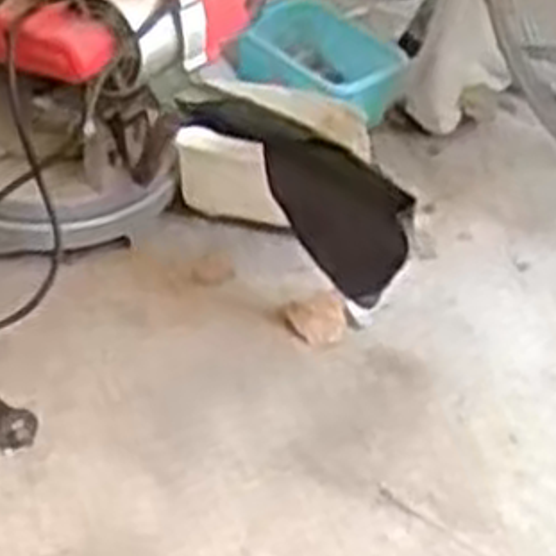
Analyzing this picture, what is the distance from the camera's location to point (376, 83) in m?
1.44

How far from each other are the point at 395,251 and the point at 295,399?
15.9 cm

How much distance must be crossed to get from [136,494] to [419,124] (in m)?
0.60

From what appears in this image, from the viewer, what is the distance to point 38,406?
1.13 m

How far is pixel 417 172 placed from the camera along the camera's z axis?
1467 millimetres

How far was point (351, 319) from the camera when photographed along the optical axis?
1.27 m

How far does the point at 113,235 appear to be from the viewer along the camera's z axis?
4.146 feet

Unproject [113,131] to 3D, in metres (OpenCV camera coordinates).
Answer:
(-0.147, -0.131, 1.214)

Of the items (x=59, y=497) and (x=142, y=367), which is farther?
(x=142, y=367)

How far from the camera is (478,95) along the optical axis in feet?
5.07

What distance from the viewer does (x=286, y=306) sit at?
126.9 centimetres

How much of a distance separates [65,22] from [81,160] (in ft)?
0.53

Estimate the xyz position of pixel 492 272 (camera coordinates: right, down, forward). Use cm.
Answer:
(20.8, -0.7, 137.2)

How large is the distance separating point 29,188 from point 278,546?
1.248 feet

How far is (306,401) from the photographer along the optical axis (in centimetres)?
119.4

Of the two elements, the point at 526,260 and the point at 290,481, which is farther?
the point at 526,260

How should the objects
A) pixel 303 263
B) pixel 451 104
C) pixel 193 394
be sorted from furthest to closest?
pixel 451 104, pixel 303 263, pixel 193 394

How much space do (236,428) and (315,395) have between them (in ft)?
0.28

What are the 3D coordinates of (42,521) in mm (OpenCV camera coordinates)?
(-181, 186, 1053)

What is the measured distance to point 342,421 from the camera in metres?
1.19

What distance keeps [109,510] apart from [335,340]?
29.2 centimetres

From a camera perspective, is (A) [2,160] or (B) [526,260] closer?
(A) [2,160]

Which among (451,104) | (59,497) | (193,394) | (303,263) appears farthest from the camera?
(451,104)
